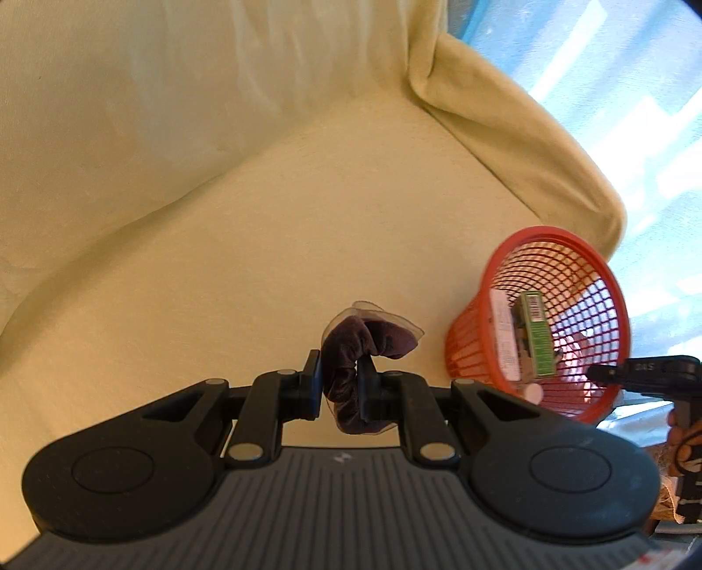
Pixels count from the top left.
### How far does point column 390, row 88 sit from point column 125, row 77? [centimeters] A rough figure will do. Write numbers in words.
Fifty-three centimetres.

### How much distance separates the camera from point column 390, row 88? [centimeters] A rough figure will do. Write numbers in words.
Fifty-nine centimetres.

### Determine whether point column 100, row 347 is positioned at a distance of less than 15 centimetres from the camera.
No.

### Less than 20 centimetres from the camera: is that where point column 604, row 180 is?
No.

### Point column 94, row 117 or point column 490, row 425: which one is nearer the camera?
Point column 490, row 425.

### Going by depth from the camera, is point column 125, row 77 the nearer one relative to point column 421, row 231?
Yes.

